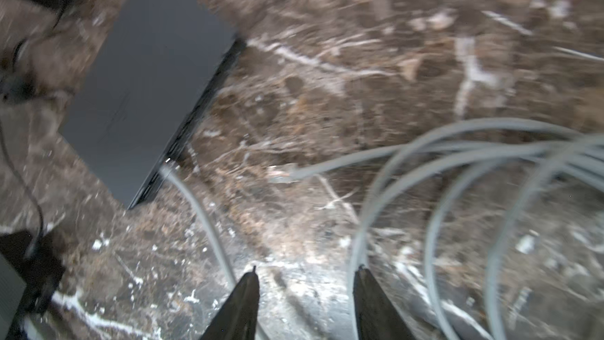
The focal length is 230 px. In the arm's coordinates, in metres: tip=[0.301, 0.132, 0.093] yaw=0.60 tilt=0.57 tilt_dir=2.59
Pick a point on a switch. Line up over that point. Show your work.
Switch: pixel (147, 88)
Where the gripper would land: (332, 227)
Error right in the image ~ -0.141 m
Error up in the image ~ 0.101 m
Image right, in the arm's axes = (cos(yaw), sin(yaw)) = (cos(0.60), sin(0.60)) = (0.825, 0.565)
Image up, in the arm's axes = (-sin(yaw), cos(yaw)) = (-0.565, 0.825)
Move = error right * image right + error up * image up = -0.141 * (0.825, 0.565) + 0.101 * (-0.565, 0.825) = (-0.173, 0.004) m
Goal = tip + move = (0.301, 0.132) + (-0.173, 0.004) = (0.128, 0.136) m
Length of the move = sqrt((-0.173)**2 + 0.004**2) = 0.173 m
Lined up already (within 0.02 m)? 0.173 >= 0.02, so no
